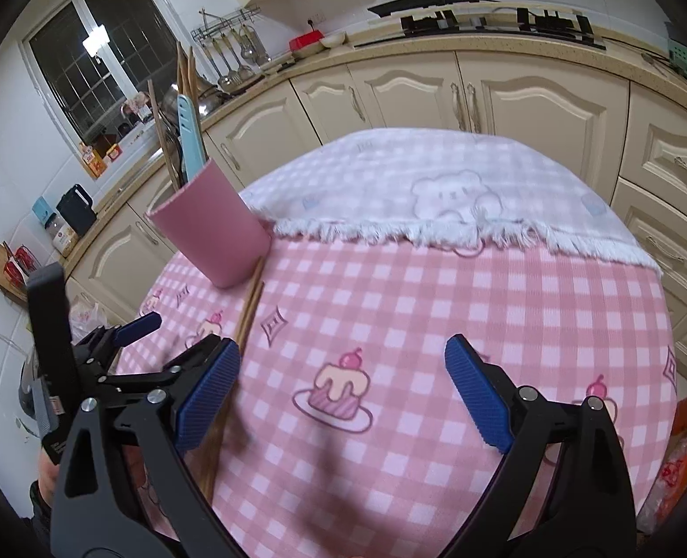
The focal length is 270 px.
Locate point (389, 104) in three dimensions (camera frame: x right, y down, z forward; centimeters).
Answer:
(14.3, -53.8, 71.2)

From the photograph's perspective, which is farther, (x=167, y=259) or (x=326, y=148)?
(x=167, y=259)

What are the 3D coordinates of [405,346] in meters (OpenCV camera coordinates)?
(0.037, 0.041, 0.158)

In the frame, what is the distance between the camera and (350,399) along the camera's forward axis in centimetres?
15.1

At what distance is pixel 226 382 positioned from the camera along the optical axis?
0.319ft

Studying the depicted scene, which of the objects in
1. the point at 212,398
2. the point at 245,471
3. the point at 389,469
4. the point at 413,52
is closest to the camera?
the point at 212,398

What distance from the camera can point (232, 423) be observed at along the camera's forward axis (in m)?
0.166

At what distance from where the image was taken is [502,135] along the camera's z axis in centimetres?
50.8

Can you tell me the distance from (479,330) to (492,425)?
0.083m

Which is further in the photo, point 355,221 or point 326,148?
point 326,148

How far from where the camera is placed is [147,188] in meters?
0.813

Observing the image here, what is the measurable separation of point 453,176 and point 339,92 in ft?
2.739

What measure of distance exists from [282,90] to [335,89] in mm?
305

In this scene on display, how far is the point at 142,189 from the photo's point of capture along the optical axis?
0.802 m

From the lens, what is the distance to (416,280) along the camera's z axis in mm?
182

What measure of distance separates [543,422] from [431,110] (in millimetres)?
778

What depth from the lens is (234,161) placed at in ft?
3.276

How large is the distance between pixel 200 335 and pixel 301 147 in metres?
1.144

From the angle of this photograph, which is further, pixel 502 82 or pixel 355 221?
pixel 502 82

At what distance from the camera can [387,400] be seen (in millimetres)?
142

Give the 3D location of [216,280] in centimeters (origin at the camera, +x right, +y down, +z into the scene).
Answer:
(-12.6, 0.2, 25.1)

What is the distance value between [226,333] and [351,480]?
160mm

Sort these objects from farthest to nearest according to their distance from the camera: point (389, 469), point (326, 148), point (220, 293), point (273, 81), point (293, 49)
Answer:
point (293, 49)
point (273, 81)
point (326, 148)
point (220, 293)
point (389, 469)
